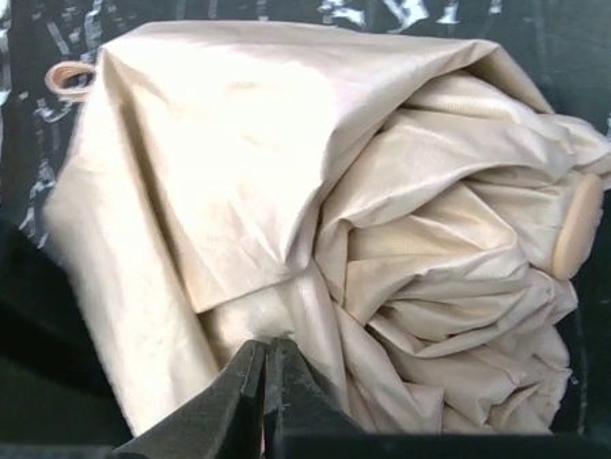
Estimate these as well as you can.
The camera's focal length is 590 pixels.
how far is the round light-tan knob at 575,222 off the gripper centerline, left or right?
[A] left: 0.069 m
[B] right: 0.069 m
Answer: B
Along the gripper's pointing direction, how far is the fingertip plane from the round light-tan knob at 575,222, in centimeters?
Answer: 1.0 cm
